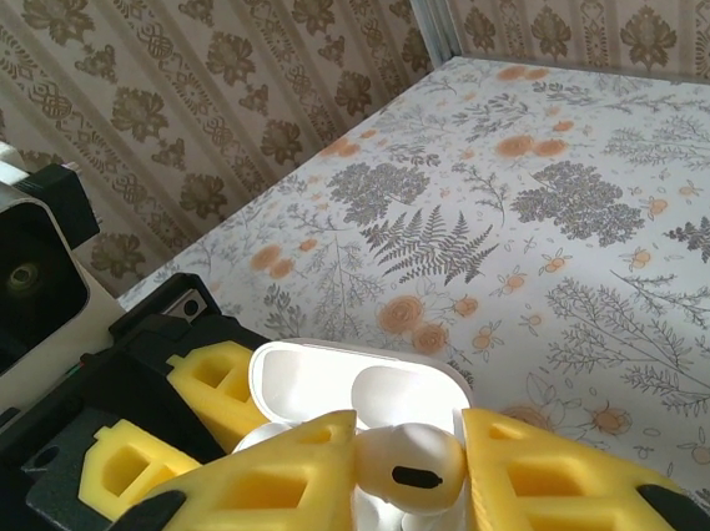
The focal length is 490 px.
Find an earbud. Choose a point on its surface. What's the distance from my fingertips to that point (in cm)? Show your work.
Where the fingertips would meet: pixel (409, 434), depth: about 9.3 cm
Earbud: pixel (412, 464), depth: about 8.5 cm
Ahead = object depth - fingertip depth = 8.5 - 9.3 = -0.8 cm
Right of the fingertips: about 0.0 cm
Down from the fingertips: about 0.2 cm
Distance = sqrt(ahead^2 + right^2 + down^2) = sqrt((-0.8)^2 + 0.0^2 + 0.2^2) = 0.8 cm
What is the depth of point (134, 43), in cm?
59.6
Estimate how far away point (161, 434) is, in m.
0.16
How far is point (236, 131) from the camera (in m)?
0.70
